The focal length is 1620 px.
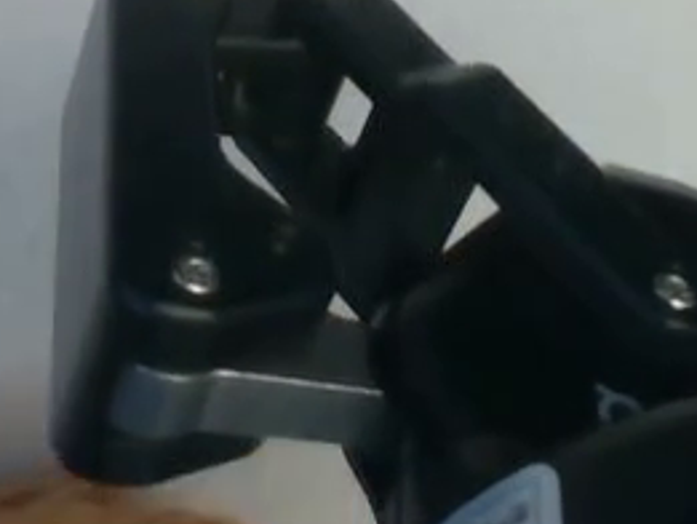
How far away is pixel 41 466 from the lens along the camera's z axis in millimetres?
404

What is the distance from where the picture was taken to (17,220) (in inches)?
14.79

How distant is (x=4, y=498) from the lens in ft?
1.253

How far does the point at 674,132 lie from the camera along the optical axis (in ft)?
1.371

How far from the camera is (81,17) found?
0.360 metres

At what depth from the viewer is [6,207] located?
0.373 meters

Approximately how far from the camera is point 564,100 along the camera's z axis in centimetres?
40.4

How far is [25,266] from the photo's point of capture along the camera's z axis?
0.381m
